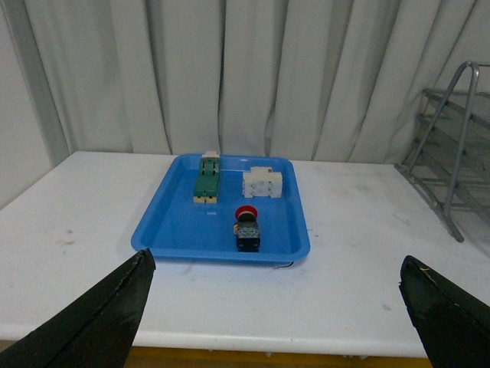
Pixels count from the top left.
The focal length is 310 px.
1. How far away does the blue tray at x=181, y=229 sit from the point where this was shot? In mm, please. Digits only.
516
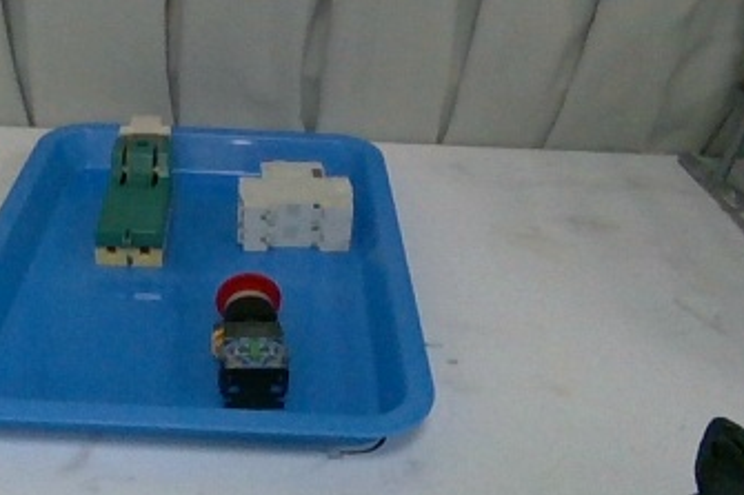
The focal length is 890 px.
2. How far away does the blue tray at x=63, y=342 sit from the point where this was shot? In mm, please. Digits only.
516
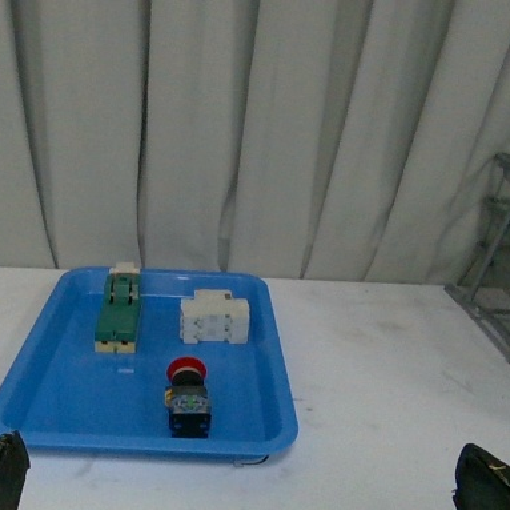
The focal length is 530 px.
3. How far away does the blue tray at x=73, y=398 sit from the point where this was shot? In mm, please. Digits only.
515
